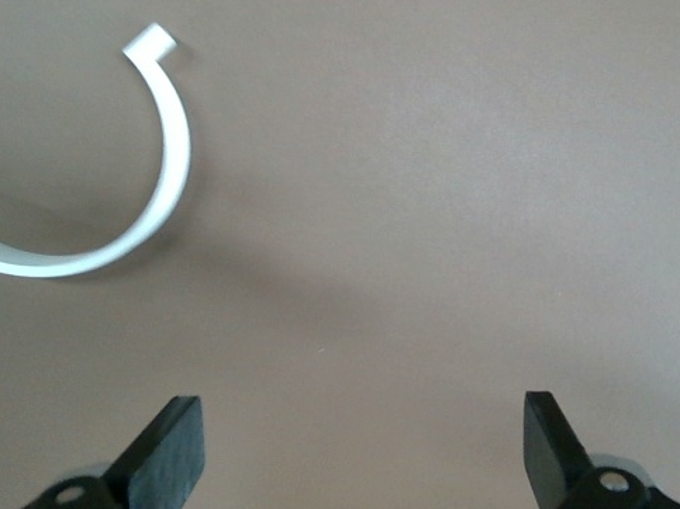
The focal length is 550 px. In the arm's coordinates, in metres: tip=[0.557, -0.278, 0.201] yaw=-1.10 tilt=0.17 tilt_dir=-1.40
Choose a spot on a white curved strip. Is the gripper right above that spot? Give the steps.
White curved strip: pixel (175, 175)
Where the gripper would land: (334, 252)
Error right in the image ≈ -0.095 m
Error up in the image ≈ 0.056 m
Image right, in the arm's axes = (cos(yaw), sin(yaw)) = (cos(-1.10), sin(-1.10)) = (0.454, -0.891)
Image up, in the arm's axes = (-sin(yaw), cos(yaw)) = (0.891, 0.454)
Move = error right × image right + error up × image up = -0.095 × (0.454, -0.891) + 0.056 × (0.891, 0.454) = (0.007, 0.110) m
New position = tip + move = (0.557, -0.278) + (0.007, 0.110) = (0.564, -0.168) m
Distance to move = √(0.007² + 0.110²) = 0.110 m
Lined up (within 0.02 m)? 0.110 ≥ 0.02, so no
